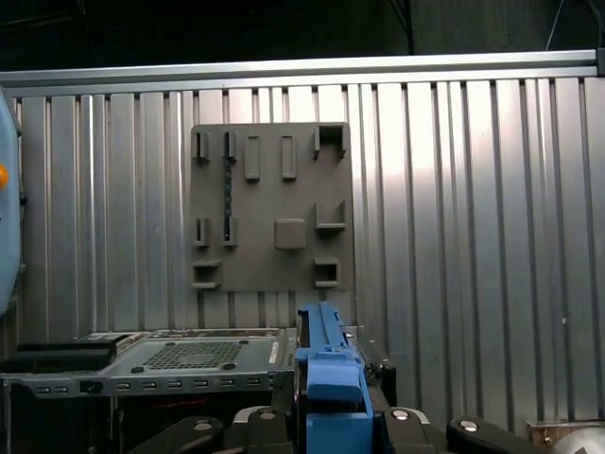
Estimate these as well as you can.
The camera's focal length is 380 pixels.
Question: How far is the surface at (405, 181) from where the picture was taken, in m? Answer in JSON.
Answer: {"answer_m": 0.490}

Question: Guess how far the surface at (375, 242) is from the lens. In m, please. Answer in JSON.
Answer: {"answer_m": 0.488}

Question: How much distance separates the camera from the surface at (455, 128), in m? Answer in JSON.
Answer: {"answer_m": 0.493}

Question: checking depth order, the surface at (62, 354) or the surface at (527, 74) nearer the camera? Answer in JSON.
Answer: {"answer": "surface at (62, 354)"}

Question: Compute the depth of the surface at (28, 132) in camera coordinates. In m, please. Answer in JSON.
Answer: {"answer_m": 0.495}

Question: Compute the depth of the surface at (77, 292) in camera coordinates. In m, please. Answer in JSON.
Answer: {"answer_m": 0.487}

